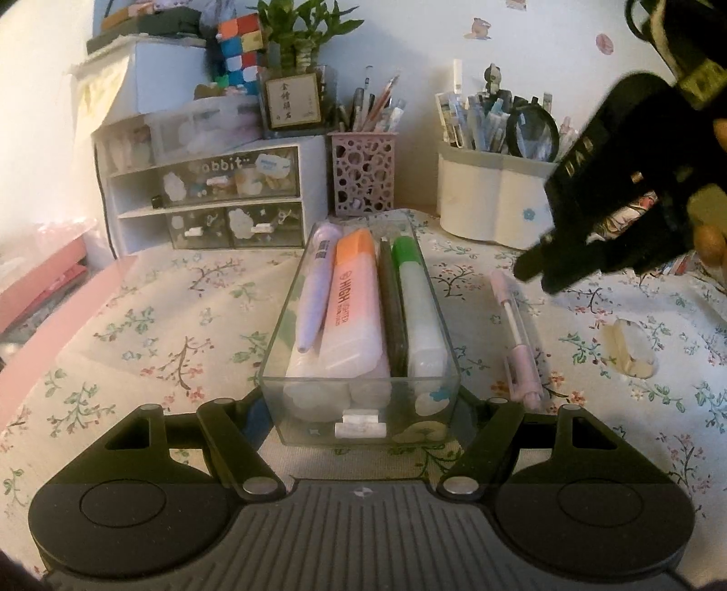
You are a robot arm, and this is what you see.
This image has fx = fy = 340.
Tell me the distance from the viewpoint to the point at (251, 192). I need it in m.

0.271

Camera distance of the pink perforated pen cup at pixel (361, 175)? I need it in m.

0.351

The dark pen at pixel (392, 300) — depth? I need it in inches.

6.2

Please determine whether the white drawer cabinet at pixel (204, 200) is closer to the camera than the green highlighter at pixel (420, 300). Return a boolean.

false

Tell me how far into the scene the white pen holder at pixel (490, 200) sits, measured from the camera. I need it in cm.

28.1

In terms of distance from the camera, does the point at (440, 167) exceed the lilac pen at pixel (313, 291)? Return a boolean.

true

